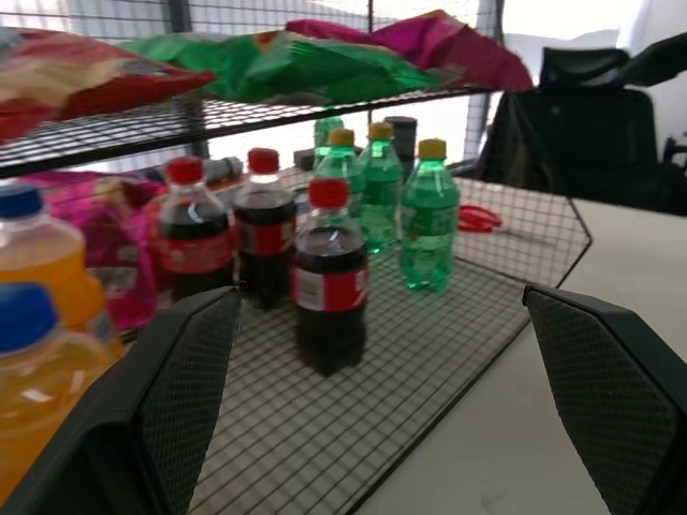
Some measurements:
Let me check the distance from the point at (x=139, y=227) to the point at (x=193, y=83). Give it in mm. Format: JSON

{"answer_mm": 299}

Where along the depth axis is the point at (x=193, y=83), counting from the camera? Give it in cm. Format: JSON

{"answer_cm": 17.2}

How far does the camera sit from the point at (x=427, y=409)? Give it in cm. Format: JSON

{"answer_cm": 31.2}

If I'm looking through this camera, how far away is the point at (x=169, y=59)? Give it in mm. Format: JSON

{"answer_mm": 252}

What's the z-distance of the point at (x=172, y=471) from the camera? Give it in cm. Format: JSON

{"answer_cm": 6.6}

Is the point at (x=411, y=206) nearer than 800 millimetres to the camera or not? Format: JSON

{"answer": true}

